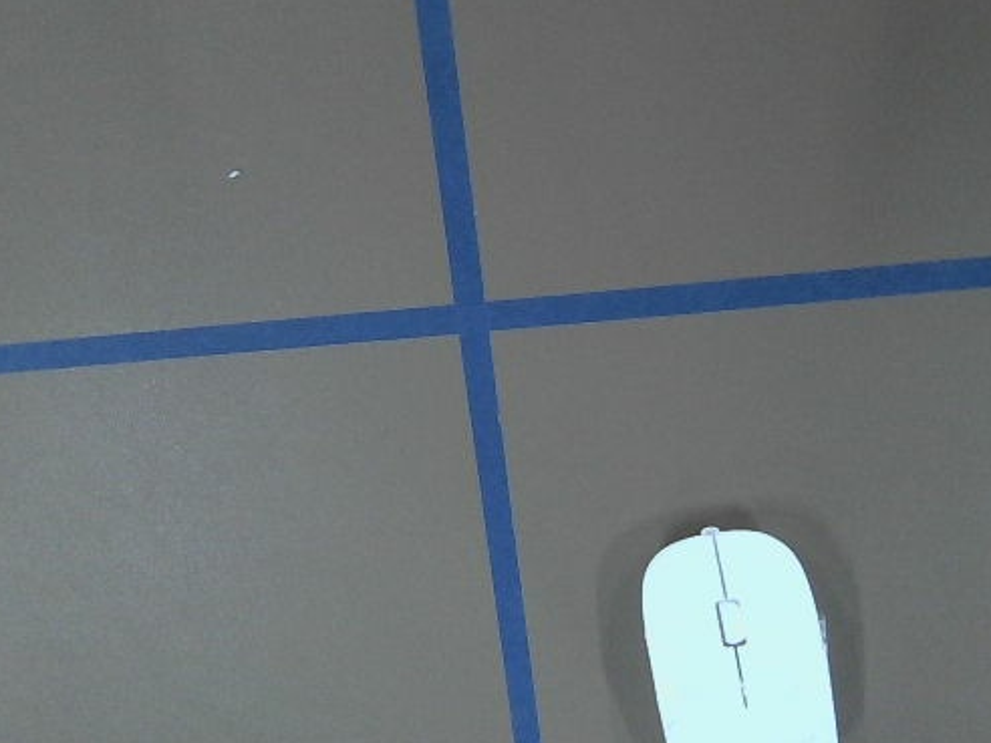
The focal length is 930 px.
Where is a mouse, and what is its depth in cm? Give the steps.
Pixel: (734, 625)
Edges: (654, 679), (826, 658)
Size in the image = √((826 - 654)² + (679 - 658)²) = 173 px
Physical size ≈ 6.1 cm
Distance = focal length · physical size / size in the image = 930 · 6.1 / 173 = 32.8 cm
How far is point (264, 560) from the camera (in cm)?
33.4
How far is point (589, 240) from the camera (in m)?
0.292
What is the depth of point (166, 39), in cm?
27.9
